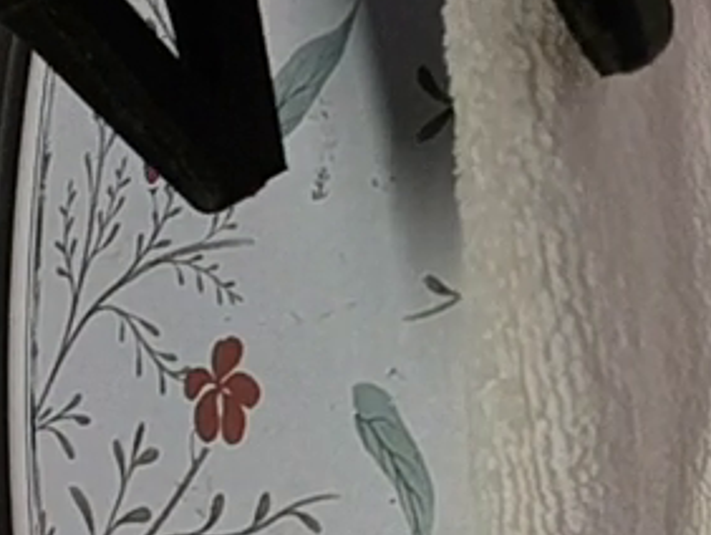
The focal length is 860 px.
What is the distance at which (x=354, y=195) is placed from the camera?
0.476 feet

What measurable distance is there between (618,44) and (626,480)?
52 mm

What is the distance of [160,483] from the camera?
163mm

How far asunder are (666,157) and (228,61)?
62 millimetres

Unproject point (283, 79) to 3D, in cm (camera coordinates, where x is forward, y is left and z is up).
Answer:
(15.6, 1.4, 3.4)

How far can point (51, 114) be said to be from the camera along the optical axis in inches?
7.61

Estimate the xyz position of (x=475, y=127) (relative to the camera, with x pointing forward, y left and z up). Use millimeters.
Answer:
(103, -14, 17)

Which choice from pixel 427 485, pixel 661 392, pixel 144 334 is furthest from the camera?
pixel 144 334

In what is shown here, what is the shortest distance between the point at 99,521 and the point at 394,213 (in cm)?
9.3

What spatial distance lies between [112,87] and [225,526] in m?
0.085

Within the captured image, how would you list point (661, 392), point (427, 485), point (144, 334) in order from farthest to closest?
point (144, 334)
point (427, 485)
point (661, 392)

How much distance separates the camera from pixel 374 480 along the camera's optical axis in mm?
138

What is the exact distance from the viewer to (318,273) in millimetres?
147

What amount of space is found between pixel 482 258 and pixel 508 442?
0.022 m

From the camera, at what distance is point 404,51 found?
0.468ft

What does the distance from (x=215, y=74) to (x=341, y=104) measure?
0.113 feet

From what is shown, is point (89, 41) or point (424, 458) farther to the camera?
point (424, 458)

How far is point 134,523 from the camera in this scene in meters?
0.166

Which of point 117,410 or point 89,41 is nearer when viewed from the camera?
point 89,41

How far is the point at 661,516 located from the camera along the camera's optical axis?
0.329 ft

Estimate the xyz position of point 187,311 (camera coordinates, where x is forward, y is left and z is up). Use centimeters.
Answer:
(16.2, 3.2, -0.8)

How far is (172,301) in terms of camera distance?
0.541 ft

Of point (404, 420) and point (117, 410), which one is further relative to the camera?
point (117, 410)
